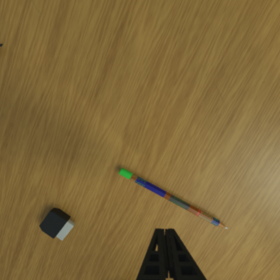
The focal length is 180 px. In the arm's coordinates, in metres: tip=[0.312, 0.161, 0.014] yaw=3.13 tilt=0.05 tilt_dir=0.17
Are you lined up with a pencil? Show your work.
Pencil: pixel (171, 197)
Where the gripper would land: (163, 194)
Gap right in the image ≈ 0.008 m
Gap up in the image ≈ -0.004 m
Image right, in the arm's axes = (cos(yaw), sin(yaw)) = (cos(3.13), sin(3.13)) = (-1.000, 0.012)
Image up, in the arm's axes = (-sin(yaw), cos(yaw)) = (-0.012, -1.000)
Move = gap right × image right + gap up × image up = 0.008 × (-1.000, 0.012) + (-0.004) × (-0.012, -1.000) = (-0.008, 0.004) m
Target = tip + move = (0.312, 0.161) + (-0.008, 0.004) = (0.304, 0.165) m
Length of the move = √((-0.008)² + 0.004²) = 0.009 m
Lined up (within 0.02 m)? 0.009 < 0.02, so yes
